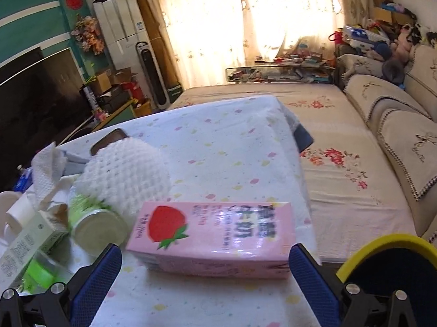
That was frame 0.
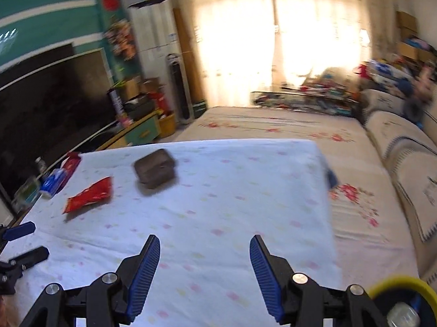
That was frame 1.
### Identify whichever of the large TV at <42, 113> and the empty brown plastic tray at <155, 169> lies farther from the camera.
The large TV

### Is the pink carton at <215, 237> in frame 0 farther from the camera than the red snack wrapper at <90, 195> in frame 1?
No

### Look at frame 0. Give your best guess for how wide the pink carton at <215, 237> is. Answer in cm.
5.7 cm

